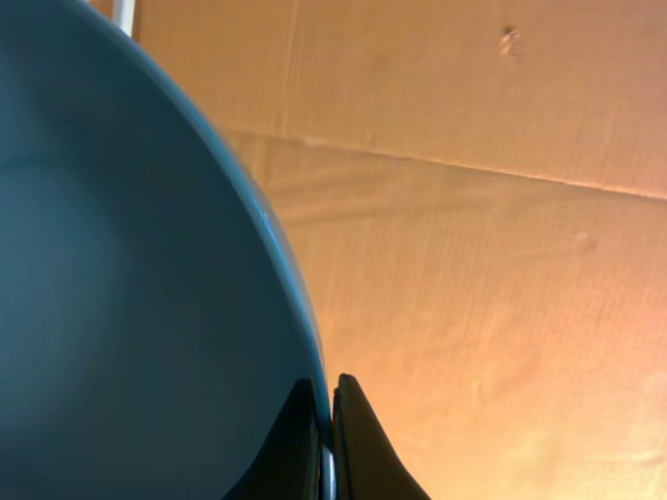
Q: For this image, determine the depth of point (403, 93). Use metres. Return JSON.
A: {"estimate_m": 0.412}
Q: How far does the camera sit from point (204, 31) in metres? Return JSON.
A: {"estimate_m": 0.443}
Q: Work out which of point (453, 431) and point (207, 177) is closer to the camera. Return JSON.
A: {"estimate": "point (207, 177)"}
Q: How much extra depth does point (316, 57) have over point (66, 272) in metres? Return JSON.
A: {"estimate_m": 0.282}
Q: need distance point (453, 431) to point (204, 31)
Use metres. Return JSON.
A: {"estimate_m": 0.469}
